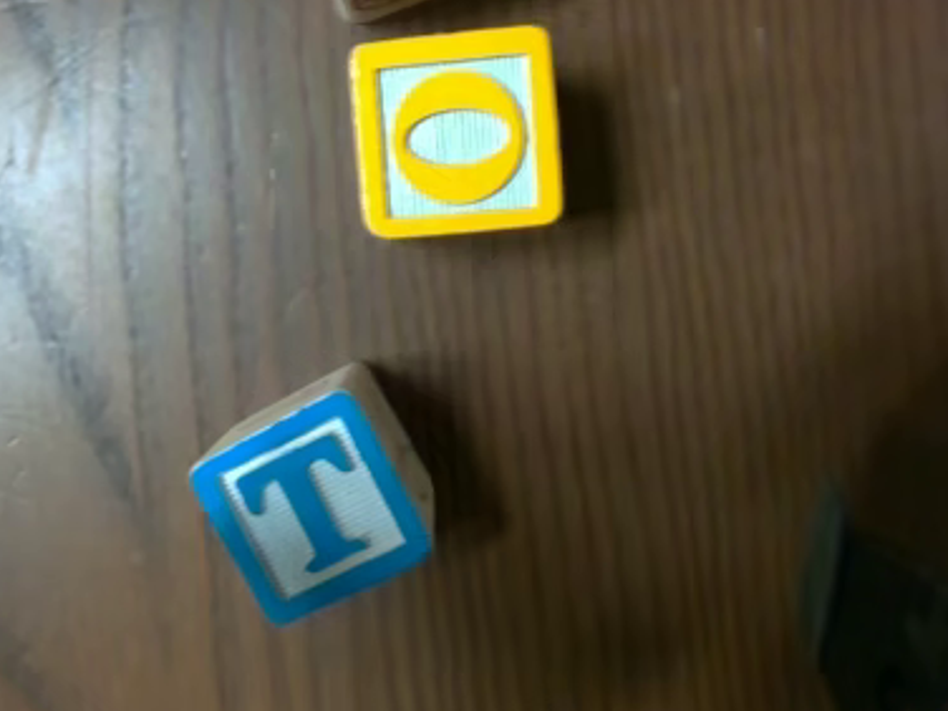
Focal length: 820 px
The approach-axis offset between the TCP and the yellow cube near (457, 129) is 5.1 cm.
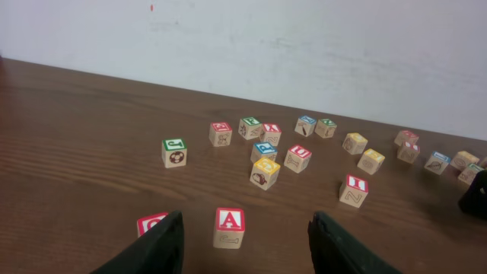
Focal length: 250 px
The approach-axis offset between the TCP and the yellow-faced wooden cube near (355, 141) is 34.7 cm.
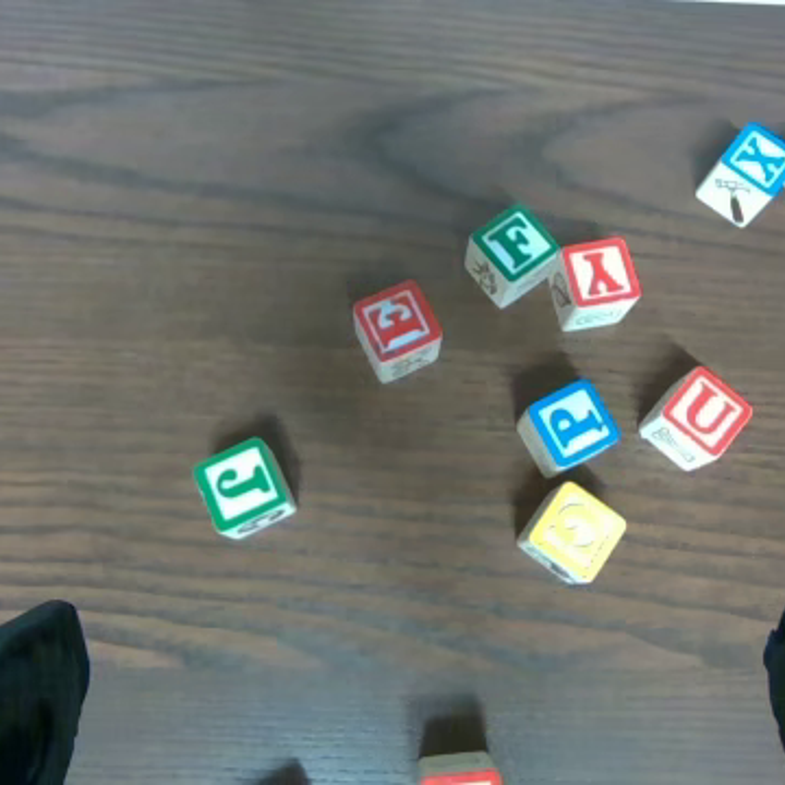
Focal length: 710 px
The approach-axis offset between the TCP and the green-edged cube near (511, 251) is 24.0 cm.
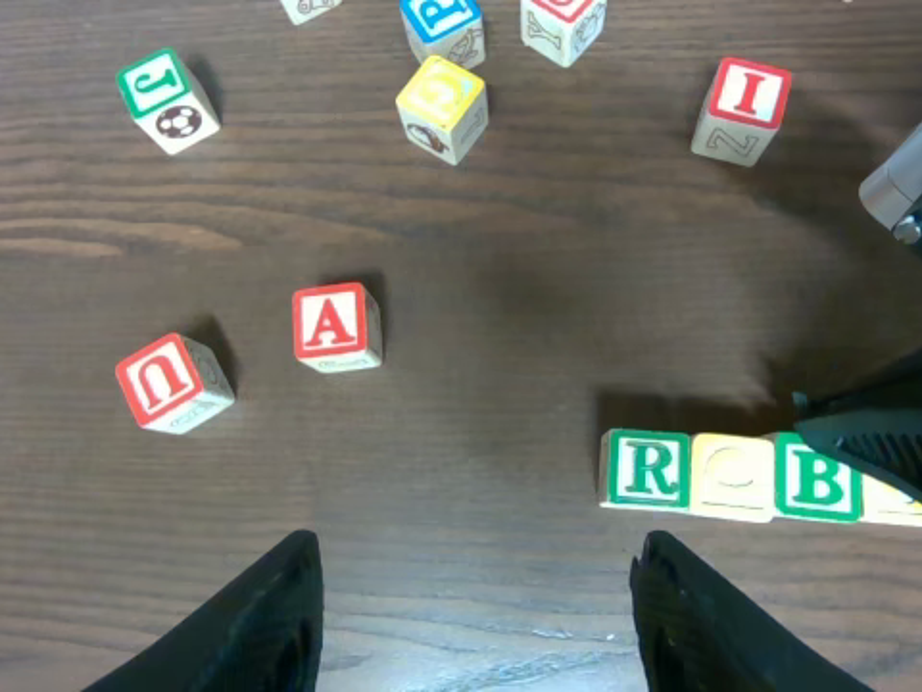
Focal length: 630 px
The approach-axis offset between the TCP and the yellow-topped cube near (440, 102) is 22.2 cm.
